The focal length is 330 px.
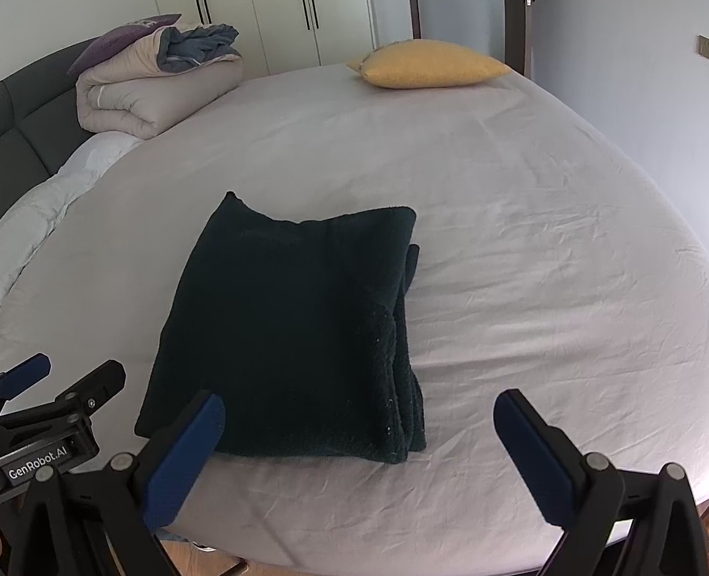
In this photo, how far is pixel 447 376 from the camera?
22.2cm

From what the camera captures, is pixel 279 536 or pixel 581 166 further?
pixel 581 166

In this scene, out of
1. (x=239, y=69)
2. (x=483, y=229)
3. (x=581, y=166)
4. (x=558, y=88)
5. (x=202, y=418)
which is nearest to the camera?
(x=202, y=418)

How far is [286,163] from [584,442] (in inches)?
21.92

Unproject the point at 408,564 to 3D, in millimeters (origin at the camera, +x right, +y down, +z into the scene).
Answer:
(31, 162, 142)

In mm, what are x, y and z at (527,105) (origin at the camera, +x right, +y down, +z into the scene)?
(408, -438, 620)

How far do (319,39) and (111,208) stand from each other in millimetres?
1988

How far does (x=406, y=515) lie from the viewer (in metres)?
0.163

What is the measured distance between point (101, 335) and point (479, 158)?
58.3cm

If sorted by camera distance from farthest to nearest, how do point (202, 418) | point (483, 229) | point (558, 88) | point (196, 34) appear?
point (558, 88) > point (196, 34) > point (483, 229) > point (202, 418)

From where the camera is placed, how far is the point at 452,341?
9.48 inches

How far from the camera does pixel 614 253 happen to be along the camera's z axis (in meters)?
0.274

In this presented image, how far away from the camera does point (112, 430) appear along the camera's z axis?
0.773 ft

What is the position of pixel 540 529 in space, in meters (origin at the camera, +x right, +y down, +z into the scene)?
(0.113, 0.146, 0.136)

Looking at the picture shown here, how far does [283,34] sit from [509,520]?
2.568 m

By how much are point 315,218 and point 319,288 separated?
16.9 cm

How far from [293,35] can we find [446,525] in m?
2.544

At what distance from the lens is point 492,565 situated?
0.431ft

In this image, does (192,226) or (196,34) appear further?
(196,34)

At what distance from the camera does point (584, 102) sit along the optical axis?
1404mm

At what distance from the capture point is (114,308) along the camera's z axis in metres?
0.355

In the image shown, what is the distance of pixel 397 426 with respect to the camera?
0.176 meters

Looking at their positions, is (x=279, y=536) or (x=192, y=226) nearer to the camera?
(x=279, y=536)
